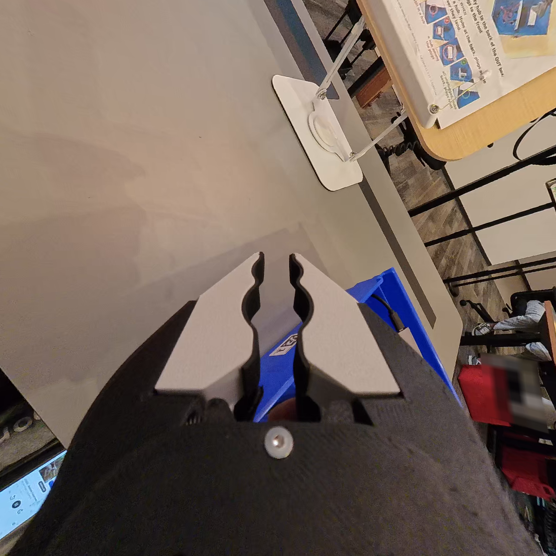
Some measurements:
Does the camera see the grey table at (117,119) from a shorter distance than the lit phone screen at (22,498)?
yes

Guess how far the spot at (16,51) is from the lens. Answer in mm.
I'd estimate 202 mm.

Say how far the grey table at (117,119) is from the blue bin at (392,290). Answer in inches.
Around 14.1 in, point to point.

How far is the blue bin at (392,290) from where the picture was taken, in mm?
About 299 mm.

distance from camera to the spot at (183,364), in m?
About 0.069 m.

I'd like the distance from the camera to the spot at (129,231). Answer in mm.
About 219 mm from the camera.

